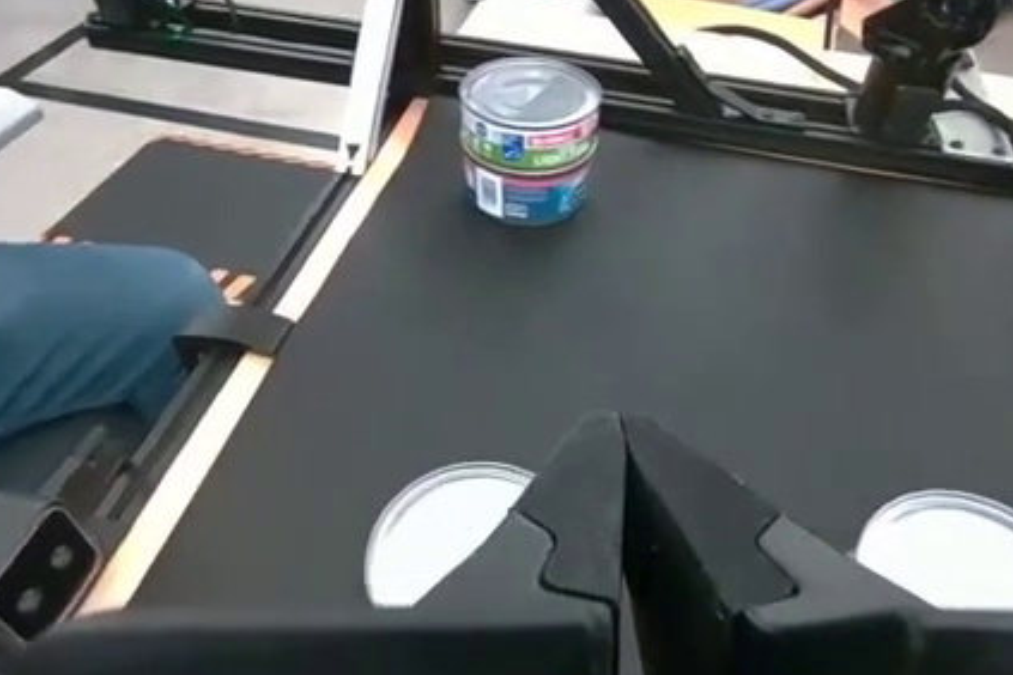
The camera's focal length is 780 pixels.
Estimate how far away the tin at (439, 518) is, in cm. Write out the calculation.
Real size ≈ 7.3 cm
Opposite edges: (367, 590), (496, 462)
Size in pixels = √((496 - 367)² + (590 - 462)²) = 182 px
Depth = focal length × real size / size in pixels = 780 × 7.3 / 182 = 31.3 cm
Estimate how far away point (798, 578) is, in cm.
6.3
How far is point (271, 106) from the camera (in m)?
2.187
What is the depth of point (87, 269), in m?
0.722
